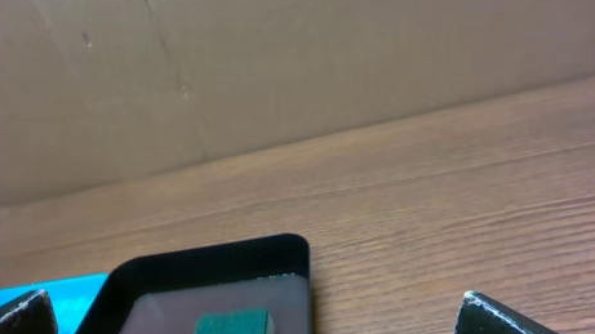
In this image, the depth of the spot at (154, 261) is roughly 375 millimetres.
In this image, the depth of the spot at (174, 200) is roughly 556 millimetres.
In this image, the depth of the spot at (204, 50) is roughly 568 millimetres.
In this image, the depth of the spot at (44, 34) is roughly 546 millimetres.
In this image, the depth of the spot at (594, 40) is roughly 578 millimetres.
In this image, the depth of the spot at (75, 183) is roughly 671 millimetres.
